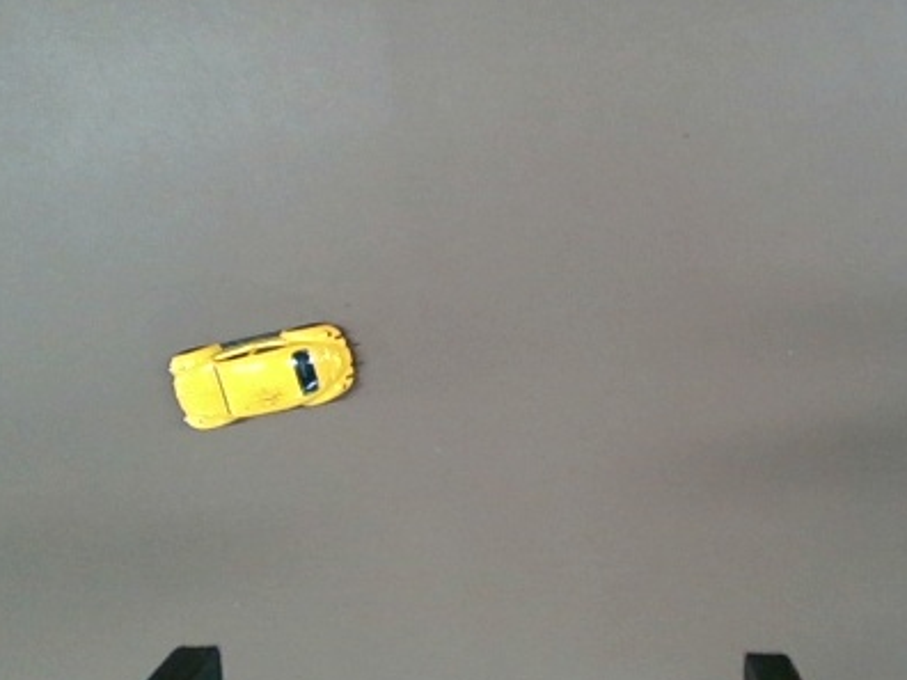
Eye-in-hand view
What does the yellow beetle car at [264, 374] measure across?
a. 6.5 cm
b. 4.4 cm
b
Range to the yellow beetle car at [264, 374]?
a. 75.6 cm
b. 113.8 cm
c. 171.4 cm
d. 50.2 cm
d
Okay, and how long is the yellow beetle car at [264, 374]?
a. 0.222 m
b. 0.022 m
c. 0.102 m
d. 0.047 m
c
